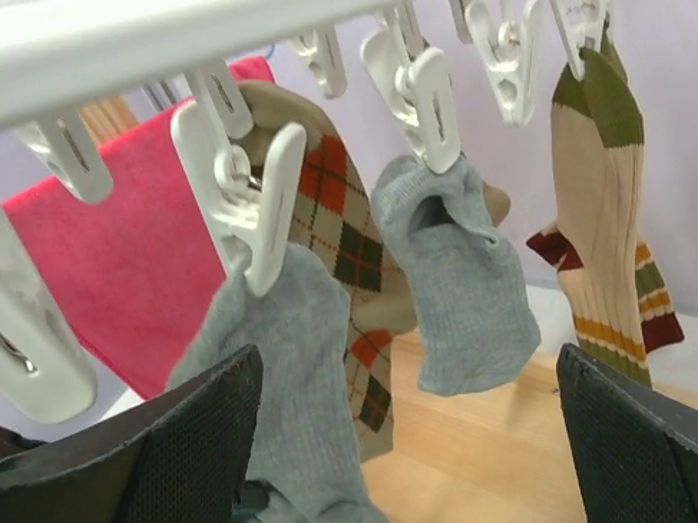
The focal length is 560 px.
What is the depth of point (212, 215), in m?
0.161
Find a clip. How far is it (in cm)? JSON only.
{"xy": [508, 50], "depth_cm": 23.6}
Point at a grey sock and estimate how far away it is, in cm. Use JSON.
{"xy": [479, 328], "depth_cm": 27.1}
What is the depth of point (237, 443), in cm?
12.8
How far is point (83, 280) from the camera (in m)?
0.428
